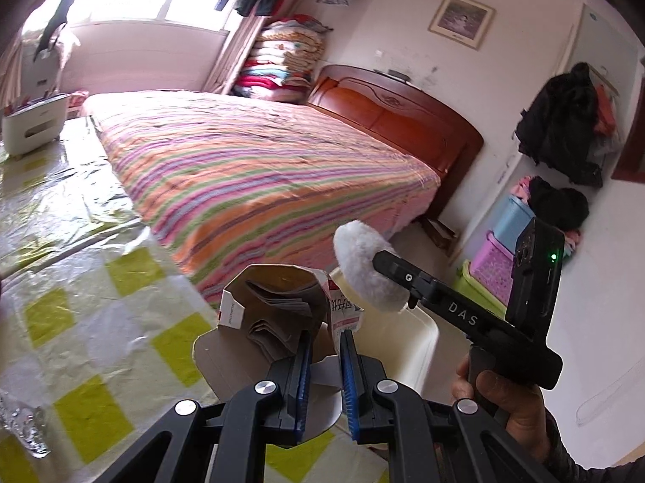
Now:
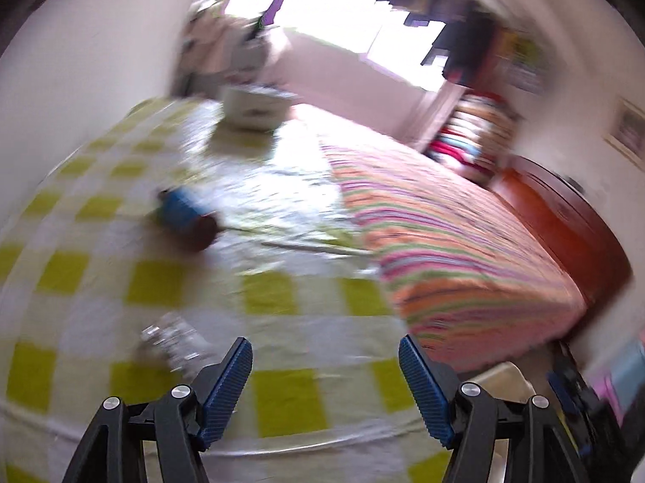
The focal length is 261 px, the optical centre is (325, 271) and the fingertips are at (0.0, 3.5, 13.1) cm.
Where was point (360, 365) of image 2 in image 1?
[142, 347]
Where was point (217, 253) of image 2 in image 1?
[7, 300]
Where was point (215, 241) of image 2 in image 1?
[3, 290]
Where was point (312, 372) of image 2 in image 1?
[100, 377]
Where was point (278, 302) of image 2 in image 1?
[56, 322]
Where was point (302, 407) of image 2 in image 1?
[103, 418]
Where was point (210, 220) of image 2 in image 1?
out of view
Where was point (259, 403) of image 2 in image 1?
[70, 432]
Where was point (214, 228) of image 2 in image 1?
out of view
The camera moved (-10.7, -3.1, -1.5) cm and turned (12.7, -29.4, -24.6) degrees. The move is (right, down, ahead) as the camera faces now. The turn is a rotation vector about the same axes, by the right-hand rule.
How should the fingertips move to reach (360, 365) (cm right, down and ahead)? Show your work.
Match in image 1: (142, 347)
Lens distortion: too large to triangulate
Depth ≈ 23.0 cm
Right of the camera ≈ 3.2 cm
Down from the camera ≈ 8.7 cm
Offset = (right, down, depth) - fingertips = (3.2, 8.7, 23.0) - (0.0, 3.5, 13.1) = (3.2, 5.2, 9.9) cm
Would closing now pinch that exact spot? no
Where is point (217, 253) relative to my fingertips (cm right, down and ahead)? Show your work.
Match in image 1: (7, 300)
Lens distortion: too large to triangulate
Depth ≈ 26.3 cm
Right of the camera ≈ -11.6 cm
Down from the camera ≈ -2.0 cm
Offset = (right, down, depth) - fingertips = (-11.6, -2.0, 26.3) - (0.0, 3.5, 13.1) = (-11.6, -5.5, 13.2) cm
Would closing now pinch that exact spot? no
